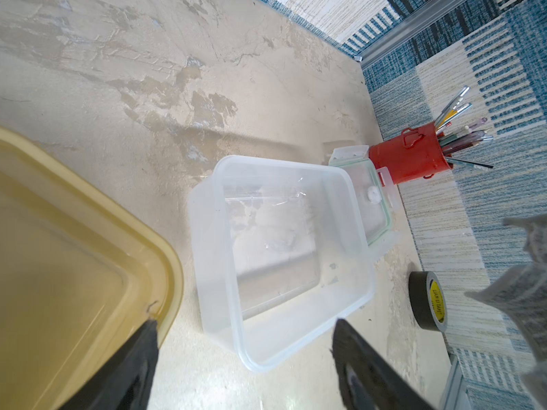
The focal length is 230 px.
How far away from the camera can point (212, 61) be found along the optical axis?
0.26m

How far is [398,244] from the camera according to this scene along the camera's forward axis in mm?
523

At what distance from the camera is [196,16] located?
25.2 centimetres

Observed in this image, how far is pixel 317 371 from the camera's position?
0.880 ft

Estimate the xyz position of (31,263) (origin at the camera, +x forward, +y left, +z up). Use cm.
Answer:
(12.1, 14.3, -3.3)

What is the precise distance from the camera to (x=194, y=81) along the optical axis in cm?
23.2

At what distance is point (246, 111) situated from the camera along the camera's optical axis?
0.28 m

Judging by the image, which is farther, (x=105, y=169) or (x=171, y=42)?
(x=171, y=42)

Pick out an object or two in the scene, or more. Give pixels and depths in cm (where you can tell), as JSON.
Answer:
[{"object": "amber lunch box", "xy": [36, 248], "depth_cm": 12.3}, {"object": "clear lunch box", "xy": [210, 248]}, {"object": "tape roll", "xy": [427, 305], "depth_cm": 47.4}, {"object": "red pen cup", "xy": [409, 156], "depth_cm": 44.4}, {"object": "clear lid", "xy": [373, 202]}]

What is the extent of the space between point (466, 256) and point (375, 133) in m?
0.33

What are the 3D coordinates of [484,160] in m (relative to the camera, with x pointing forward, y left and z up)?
(0.538, -0.441, 0.089)

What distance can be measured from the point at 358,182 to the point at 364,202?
0.04m

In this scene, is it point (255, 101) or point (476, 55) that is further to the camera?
point (476, 55)

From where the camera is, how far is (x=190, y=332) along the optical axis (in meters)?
0.18

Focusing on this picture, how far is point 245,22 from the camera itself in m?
0.31

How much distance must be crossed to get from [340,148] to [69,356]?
406 mm

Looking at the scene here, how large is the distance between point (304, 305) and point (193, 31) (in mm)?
315

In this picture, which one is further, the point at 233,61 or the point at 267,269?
the point at 233,61
